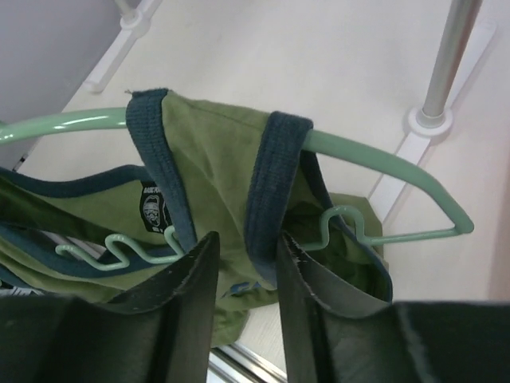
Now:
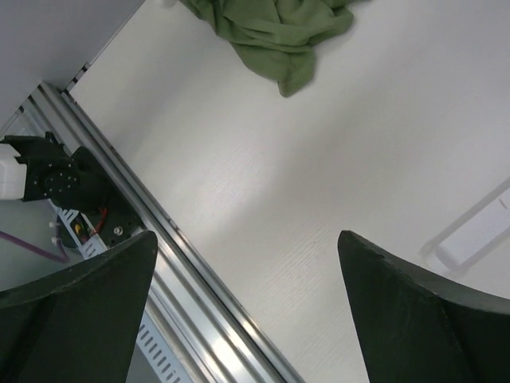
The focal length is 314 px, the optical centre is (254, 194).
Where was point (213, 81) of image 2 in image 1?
hidden
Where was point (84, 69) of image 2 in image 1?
[22, 160]
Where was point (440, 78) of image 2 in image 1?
[324, 98]
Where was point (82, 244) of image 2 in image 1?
hidden
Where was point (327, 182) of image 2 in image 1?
hidden
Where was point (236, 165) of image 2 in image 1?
hidden
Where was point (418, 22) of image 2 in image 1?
[298, 65]
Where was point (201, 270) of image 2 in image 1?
hidden
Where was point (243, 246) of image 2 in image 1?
hidden
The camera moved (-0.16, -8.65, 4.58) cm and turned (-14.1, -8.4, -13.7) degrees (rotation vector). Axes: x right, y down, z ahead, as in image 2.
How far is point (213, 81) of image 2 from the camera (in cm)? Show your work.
Same point in image 1: hidden, so can't triangulate
Estimated depth ≈ 49.6 cm
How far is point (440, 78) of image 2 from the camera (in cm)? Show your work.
Same point in image 1: (324, 98)
Lens distortion: small
With the camera's turn undone = (324, 98) rotated by (14.1, 8.4, 13.7) degrees = (420, 27)
Parallax in y = 27 - 78 = -51 px
Pixels from centre = 27 - 194 = -167 px
Depth = (focal length · move down - pixels from centre · move ahead) / parallax = (314 · (-8.65) - (-167) · 4.58) / (-51) = (-2716.1 - (-764.86)) / (-51) = -1951.24 / (-51) = 38.3 cm
